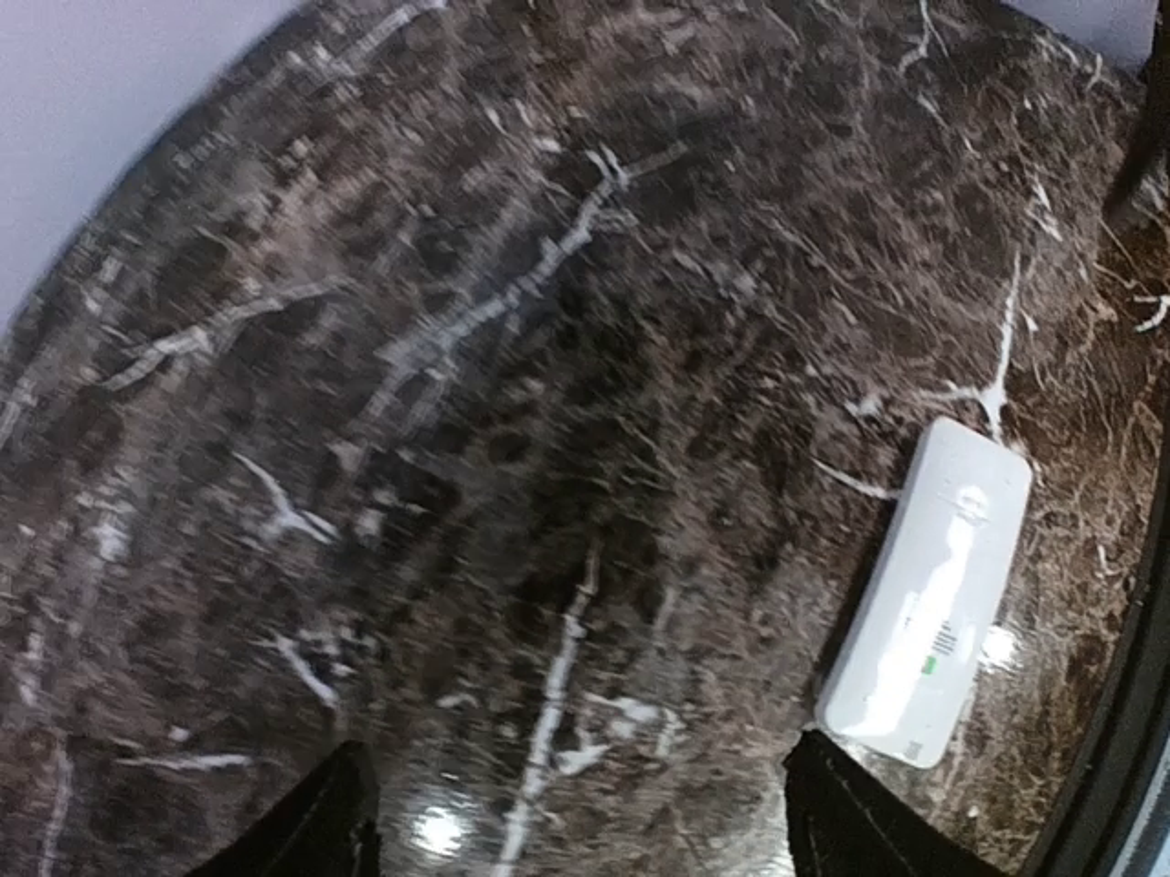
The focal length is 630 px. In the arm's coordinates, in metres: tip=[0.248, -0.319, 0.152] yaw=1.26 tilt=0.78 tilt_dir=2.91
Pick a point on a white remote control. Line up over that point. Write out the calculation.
White remote control: pixel (900, 684)
Spot straight below the gripper: (610, 712)
Gap right in the image: about 0.108 m
Gap up in the image: about 0.002 m
Image right, in the arm's axes = (cos(yaw), sin(yaw)) = (cos(1.26), sin(1.26)) = (0.306, 0.952)
Image up, in the arm's axes = (-sin(yaw), cos(yaw)) = (-0.952, 0.306)
Move = gap right * image right + gap up * image up = 0.108 * (0.306, 0.952) + 0.002 * (-0.952, 0.306) = (0.031, 0.103) m
New position = tip + move = (0.248, -0.319) + (0.031, 0.103) = (0.279, -0.216) m
Distance to move = sqrt(0.031^2 + 0.103^2) = 0.108 m
Lined up before moving (within 0.02 m)? 0.108 >= 0.02, so no
